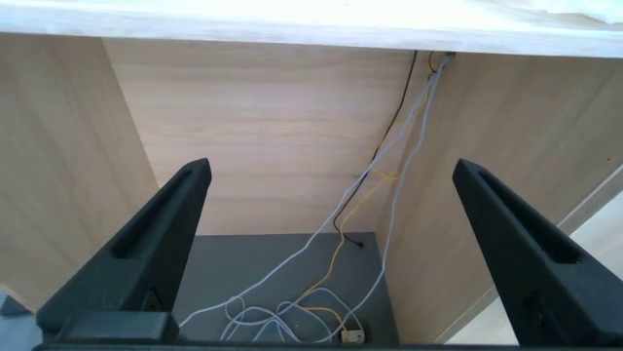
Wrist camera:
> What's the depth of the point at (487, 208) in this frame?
4 in
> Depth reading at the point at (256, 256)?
42 in
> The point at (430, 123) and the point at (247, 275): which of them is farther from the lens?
the point at (247, 275)
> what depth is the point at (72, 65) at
21 in
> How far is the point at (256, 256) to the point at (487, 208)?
40 in
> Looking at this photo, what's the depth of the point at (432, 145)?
29 in
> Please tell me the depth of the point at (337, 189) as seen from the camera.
38 in
